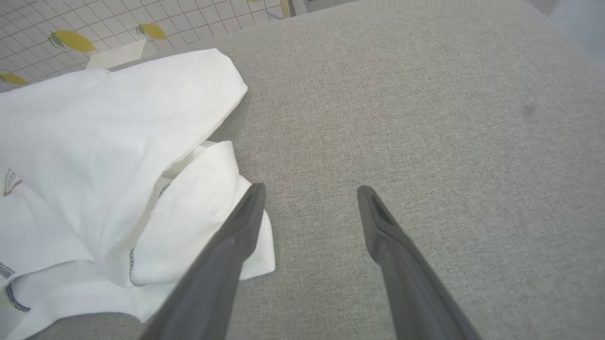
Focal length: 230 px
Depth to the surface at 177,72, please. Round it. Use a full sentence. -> The distance between the lens and the surface at 177,72 is 0.23 metres.
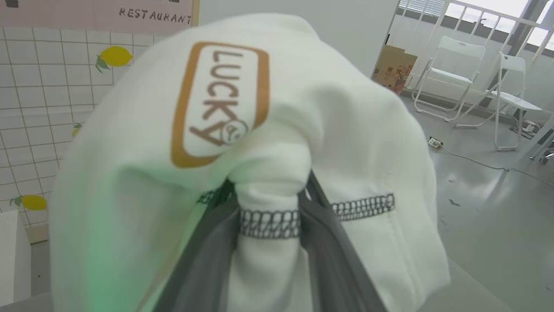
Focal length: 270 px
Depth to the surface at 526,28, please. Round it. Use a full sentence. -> The distance between the lens and the surface at 526,28 is 2.89 metres.
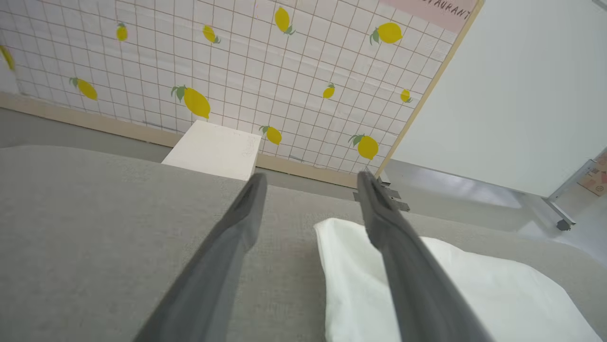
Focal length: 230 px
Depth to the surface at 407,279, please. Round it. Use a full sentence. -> The distance between the lens and the surface at 407,279 is 0.07 metres.
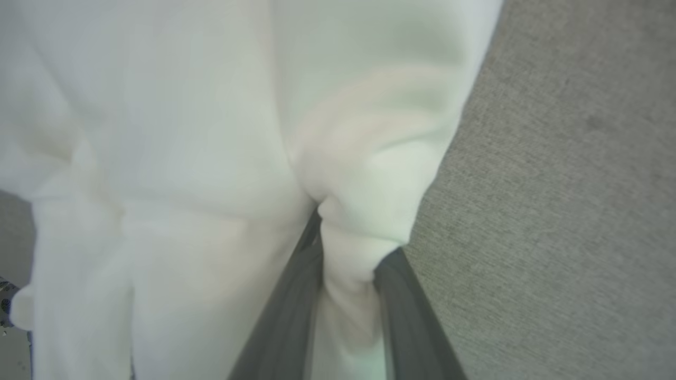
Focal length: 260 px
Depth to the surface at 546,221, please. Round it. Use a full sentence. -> The distance between the lens and the surface at 546,221 is 0.10 metres.
